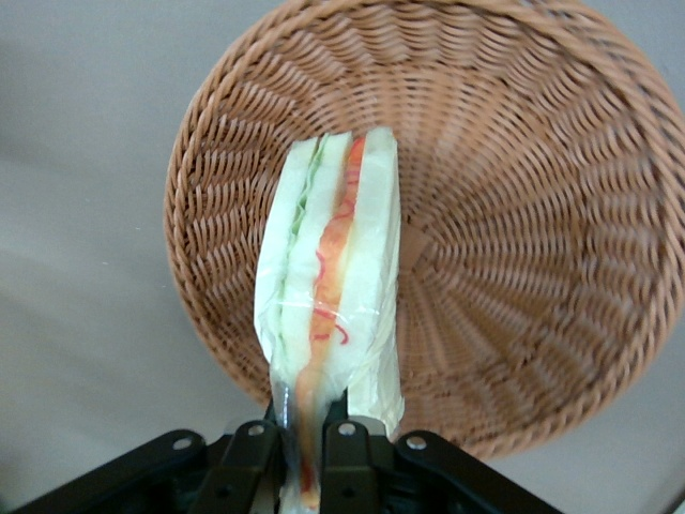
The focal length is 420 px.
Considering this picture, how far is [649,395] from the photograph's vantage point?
0.965 ft

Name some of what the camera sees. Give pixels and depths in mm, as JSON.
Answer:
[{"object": "sandwich", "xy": [332, 300], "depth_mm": 132}]

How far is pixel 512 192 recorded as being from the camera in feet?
0.807

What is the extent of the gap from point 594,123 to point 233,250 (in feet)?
0.751

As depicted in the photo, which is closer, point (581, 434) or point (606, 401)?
point (606, 401)

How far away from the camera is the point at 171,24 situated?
26.4cm

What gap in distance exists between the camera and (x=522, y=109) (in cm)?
23.4

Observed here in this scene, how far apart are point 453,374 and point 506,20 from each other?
22.1 cm

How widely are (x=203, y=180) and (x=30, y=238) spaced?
20.1cm

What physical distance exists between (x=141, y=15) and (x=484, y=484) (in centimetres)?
31.6

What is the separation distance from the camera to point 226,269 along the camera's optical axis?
0.944ft

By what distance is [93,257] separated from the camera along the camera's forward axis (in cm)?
33.9

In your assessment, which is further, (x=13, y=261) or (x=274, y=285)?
(x=13, y=261)

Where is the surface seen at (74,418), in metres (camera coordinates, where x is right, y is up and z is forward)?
(-0.272, -0.156, 0.413)

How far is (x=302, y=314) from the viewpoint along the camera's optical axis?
13.1 centimetres

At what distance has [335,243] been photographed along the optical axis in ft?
0.459

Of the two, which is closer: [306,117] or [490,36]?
[490,36]

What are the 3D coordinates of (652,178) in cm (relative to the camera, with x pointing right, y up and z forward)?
(14.7, 4.0, 19.8)
